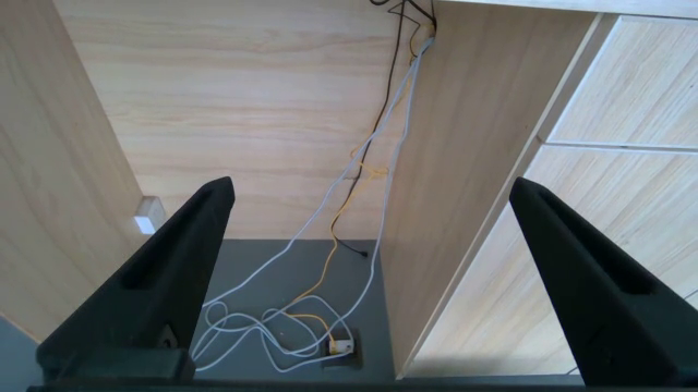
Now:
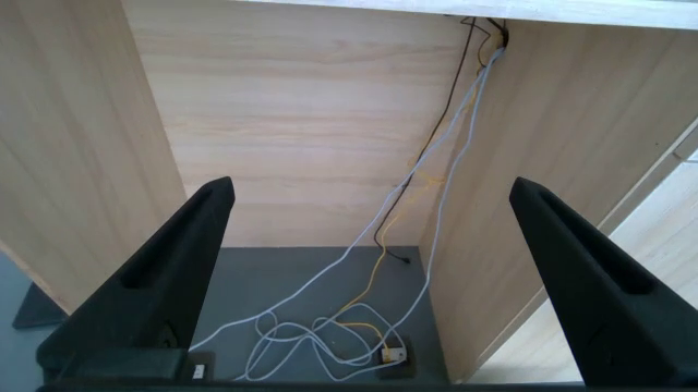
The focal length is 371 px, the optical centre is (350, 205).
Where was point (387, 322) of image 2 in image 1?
[337, 314]
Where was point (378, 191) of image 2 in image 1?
[330, 183]
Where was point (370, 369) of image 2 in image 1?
[316, 360]
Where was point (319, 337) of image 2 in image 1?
[267, 327]
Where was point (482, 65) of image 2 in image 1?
[414, 56]
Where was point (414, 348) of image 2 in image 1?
[362, 341]
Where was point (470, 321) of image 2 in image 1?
[408, 314]
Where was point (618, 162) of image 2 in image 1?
[502, 148]
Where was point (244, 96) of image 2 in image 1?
[183, 85]
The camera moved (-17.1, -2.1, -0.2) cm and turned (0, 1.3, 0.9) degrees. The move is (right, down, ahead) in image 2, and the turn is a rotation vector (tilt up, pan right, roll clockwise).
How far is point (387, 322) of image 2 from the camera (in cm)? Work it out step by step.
Same point in image 1: (337, 314)
Lens distortion: small
Without the rotation = (337, 314) rotated by (0, -1.3, -0.9) degrees = (330, 314)
Disparity in x = 330 − 387 = -57 px
Pixels from centre = 330 − 350 = -20 px
Depth = (focal length × move right − pixels from centre × move ahead) / disparity = (371 × (-17.1) − (-20) × (-0.2)) / (-57) = (-6344.1 − 4) / (-57) = -6348.1 / (-57) = 111.4 cm
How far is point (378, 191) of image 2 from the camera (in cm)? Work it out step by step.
Same point in image 1: (330, 183)
Lens distortion: small
Without the rotation = (330, 183) rotated by (0, -1.3, -0.9) degrees = (321, 183)
Disparity in x = 321 − 378 = -57 px
Pixels from centre = 321 − 350 = -29 px
Depth = (focal length × move right − pixels from centre × move ahead) / disparity = (371 × (-17.1) − (-29) × (-0.2)) / (-57) = (-6344.1 − 5.8) / (-57) = -6349.9 / (-57) = 111.4 cm
